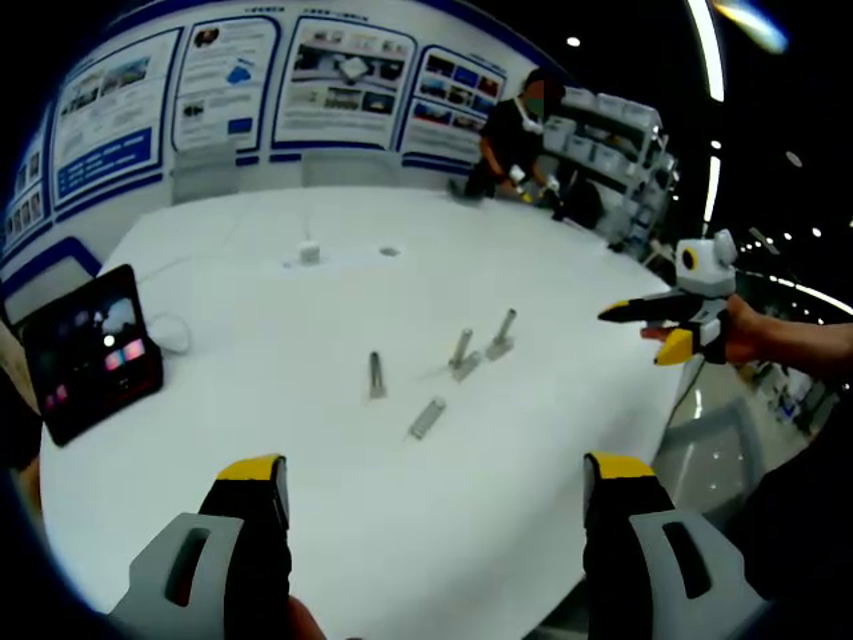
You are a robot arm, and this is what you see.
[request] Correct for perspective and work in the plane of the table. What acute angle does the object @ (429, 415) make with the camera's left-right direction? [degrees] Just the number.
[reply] 53
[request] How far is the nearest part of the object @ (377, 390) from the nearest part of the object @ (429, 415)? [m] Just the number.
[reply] 0.05
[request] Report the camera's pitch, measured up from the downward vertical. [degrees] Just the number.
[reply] 54
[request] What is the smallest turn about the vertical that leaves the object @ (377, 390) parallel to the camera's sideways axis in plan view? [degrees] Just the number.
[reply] 76
